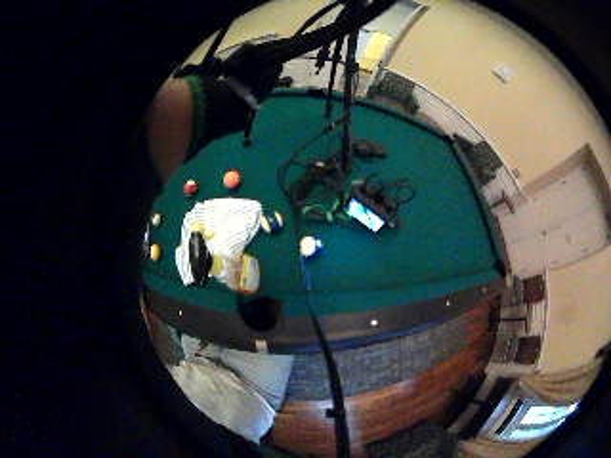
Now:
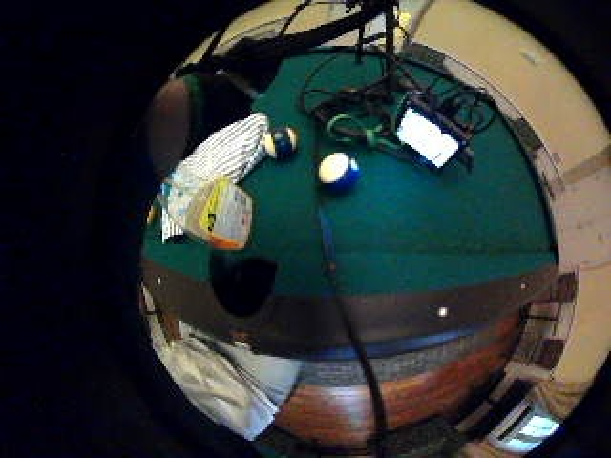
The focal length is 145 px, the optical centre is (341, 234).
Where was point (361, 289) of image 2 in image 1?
[331, 311]
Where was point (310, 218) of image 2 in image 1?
[296, 272]
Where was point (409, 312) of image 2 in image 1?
[361, 322]
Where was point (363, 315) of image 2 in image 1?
[334, 326]
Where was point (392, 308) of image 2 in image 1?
[350, 320]
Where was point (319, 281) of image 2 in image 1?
[306, 309]
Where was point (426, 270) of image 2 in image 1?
[368, 297]
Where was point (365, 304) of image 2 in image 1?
[334, 320]
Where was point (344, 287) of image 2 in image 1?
[321, 311]
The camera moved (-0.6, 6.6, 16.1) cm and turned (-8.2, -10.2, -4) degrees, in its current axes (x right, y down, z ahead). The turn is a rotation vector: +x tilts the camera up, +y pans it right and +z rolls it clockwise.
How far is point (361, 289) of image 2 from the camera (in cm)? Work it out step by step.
Match in image 1: (331, 311)
Lens distortion: too large to triangulate
Depth by eye ≈ 20.3 cm
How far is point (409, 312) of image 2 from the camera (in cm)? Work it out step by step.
Match in image 1: (361, 322)
Lens distortion: too large to triangulate
Depth by eye ≈ 19.0 cm
